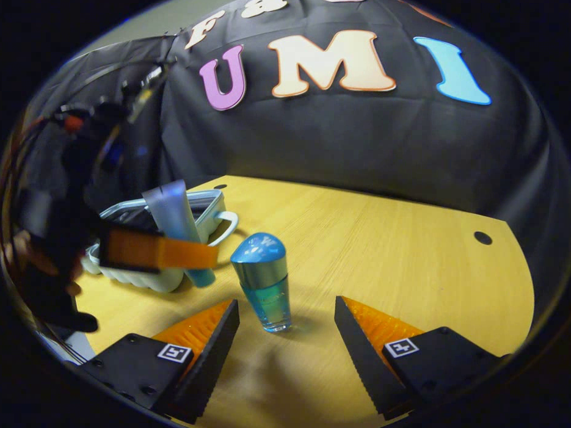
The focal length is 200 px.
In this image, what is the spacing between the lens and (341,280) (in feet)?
0.91

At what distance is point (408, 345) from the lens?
60 mm

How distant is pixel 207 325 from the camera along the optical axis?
10.2 cm

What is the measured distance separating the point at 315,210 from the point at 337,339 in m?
0.36

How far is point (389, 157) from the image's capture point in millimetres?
490

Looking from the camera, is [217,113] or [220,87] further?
[217,113]

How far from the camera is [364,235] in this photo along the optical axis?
373 millimetres

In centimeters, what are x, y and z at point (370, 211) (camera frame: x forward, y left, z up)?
(46.3, -21.3, 0.8)

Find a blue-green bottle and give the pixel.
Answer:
(265, 283)

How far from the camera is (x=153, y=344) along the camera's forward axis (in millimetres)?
60

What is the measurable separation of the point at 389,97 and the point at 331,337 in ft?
2.01

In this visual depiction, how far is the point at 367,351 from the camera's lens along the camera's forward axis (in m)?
0.07

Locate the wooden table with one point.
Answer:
(383,237)

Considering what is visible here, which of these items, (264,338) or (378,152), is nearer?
(264,338)

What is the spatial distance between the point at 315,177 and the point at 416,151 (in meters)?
0.35

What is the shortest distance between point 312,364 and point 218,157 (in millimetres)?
912

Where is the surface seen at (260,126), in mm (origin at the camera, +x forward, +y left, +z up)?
(650, 90, 361)

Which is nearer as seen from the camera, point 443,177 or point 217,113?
point 443,177

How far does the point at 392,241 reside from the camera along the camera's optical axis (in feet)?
1.13
